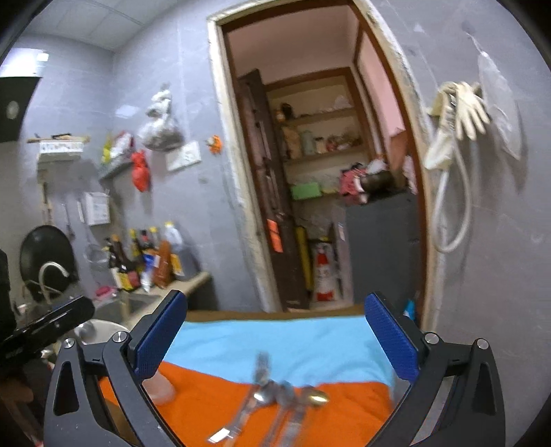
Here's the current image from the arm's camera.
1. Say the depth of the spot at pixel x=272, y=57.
Roughly 1694 millimetres.
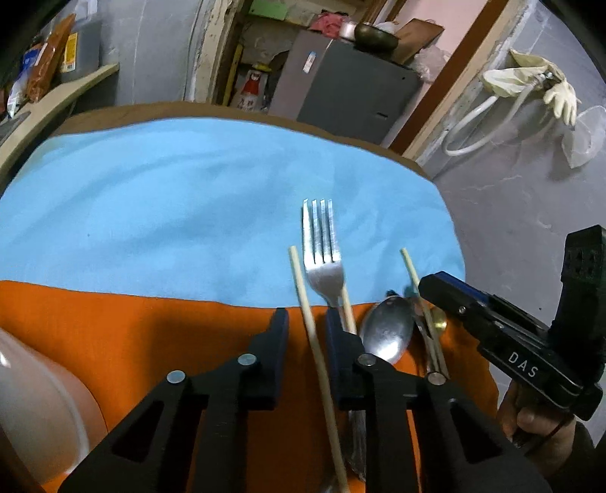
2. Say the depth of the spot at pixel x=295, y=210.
Roughly 158 millimetres.
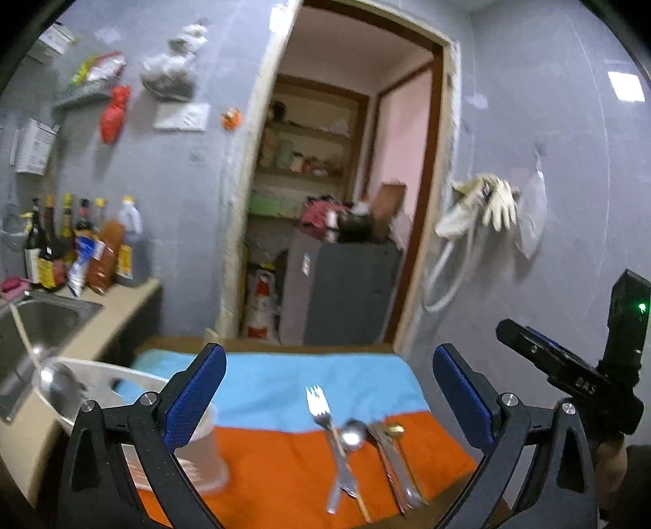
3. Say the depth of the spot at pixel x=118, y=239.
Roughly 491 millimetres.
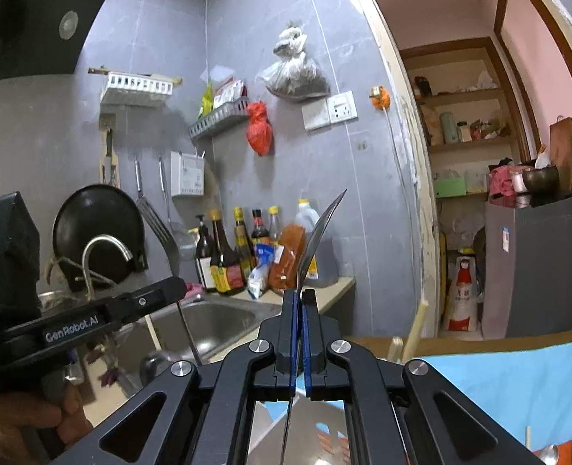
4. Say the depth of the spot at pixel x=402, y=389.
Roughly 60 millimetres.
